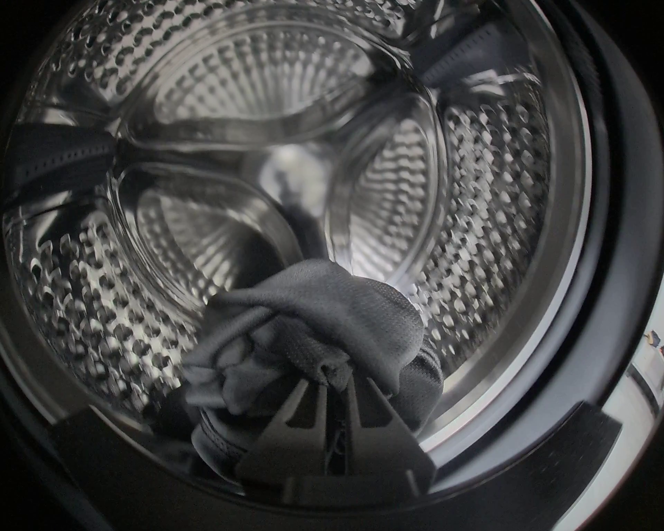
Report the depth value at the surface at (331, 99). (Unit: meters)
~0.168 m
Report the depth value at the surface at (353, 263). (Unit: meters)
~0.256 m
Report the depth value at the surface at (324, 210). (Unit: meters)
~0.219 m
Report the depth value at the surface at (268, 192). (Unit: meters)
~0.199 m
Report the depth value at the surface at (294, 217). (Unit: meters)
~0.217 m
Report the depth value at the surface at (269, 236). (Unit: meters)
~0.219 m
